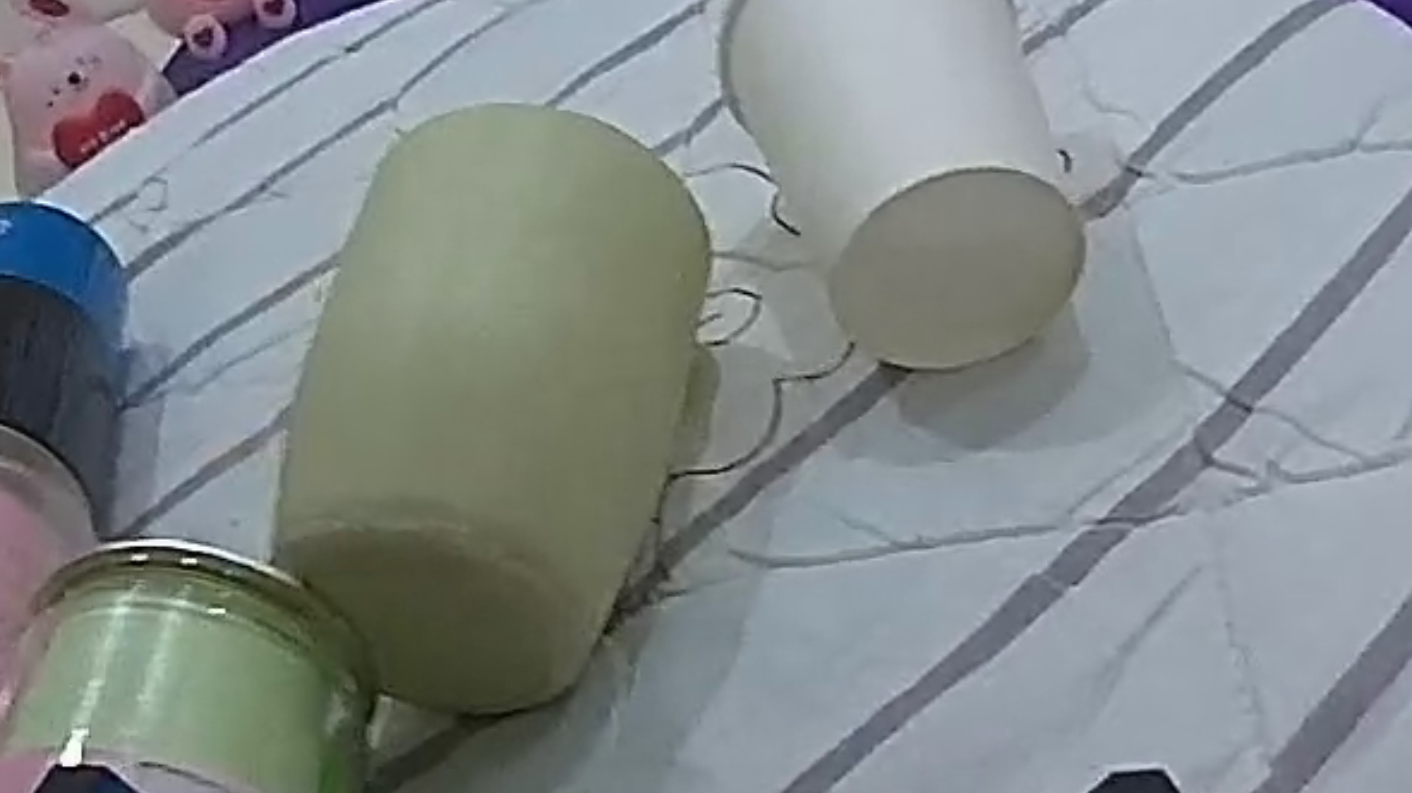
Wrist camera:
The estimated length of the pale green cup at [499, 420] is 0.120 meters.
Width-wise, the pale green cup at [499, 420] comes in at 0.073 meters.
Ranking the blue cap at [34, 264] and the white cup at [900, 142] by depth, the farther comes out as the blue cap.
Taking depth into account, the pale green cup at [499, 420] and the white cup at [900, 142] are 0.094 meters apart.
